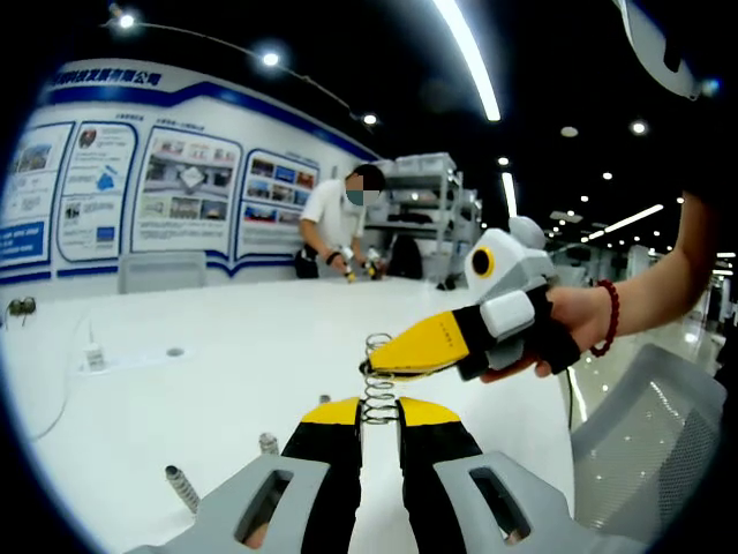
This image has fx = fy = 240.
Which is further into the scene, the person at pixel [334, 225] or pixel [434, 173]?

pixel [434, 173]

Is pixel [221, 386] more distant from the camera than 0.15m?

yes

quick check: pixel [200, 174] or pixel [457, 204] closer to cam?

pixel [200, 174]

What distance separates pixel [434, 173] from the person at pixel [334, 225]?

1.33m

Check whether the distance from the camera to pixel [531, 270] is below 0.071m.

no

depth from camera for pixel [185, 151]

1.35m

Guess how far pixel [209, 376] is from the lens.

0.29m

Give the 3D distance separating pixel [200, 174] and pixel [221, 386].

2.08m

